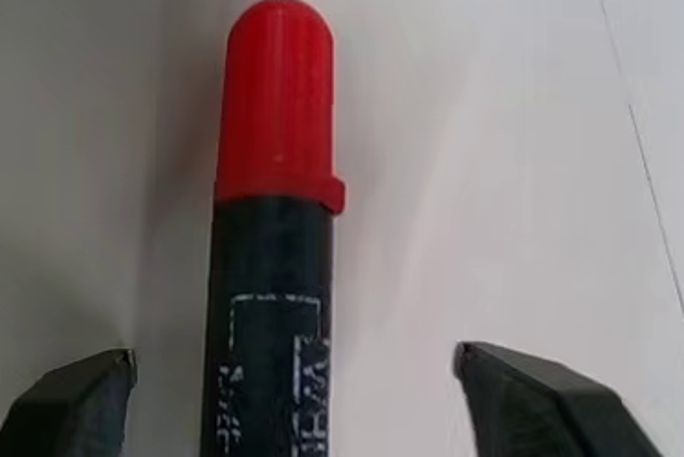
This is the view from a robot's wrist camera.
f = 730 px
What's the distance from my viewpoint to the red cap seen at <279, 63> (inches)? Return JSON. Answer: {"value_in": 4.2}
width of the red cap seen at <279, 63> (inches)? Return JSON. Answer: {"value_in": 0.6}
